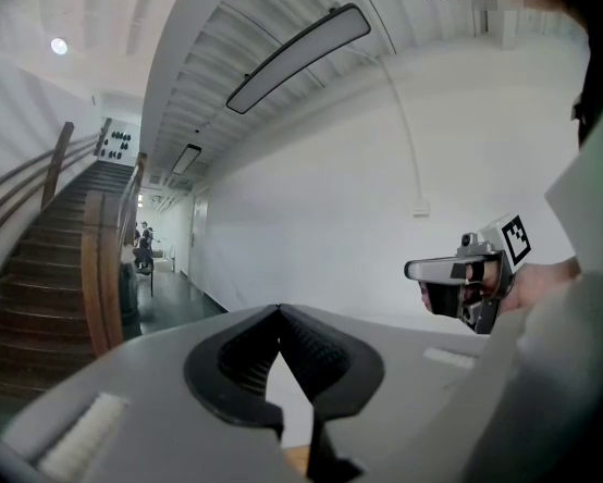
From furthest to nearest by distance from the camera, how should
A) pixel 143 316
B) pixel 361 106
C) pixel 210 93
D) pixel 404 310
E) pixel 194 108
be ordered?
pixel 143 316 → pixel 194 108 → pixel 210 93 → pixel 361 106 → pixel 404 310

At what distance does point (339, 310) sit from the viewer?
1.135 metres

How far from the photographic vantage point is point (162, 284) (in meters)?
2.731

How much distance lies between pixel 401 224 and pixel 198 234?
3.329 metres

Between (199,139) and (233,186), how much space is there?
0.982 meters

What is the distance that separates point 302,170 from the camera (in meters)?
1.368

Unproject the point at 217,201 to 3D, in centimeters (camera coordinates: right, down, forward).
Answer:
(-137.9, -64.5, 241.6)

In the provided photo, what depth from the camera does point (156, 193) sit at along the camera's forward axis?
334.5cm

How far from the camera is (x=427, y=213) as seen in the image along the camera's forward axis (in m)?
0.811

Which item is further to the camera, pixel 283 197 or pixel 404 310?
pixel 283 197

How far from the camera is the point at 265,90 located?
36.23 inches

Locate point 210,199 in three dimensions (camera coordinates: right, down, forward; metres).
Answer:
(-1.631, -0.746, 2.612)

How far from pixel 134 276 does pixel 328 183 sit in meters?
2.396

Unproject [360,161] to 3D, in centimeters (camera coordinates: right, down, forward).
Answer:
(42.6, -54.8, 105.1)

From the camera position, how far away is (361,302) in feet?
3.415

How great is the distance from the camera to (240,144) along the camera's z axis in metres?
2.060

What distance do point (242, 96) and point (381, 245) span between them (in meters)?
1.487

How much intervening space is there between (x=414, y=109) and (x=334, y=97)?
707 mm

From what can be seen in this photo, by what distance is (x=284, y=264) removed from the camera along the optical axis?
146.6 cm

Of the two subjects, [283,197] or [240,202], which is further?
[240,202]

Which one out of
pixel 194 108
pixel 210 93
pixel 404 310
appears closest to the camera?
pixel 404 310

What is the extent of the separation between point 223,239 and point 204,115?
170.7 centimetres

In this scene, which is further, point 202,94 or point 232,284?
point 232,284
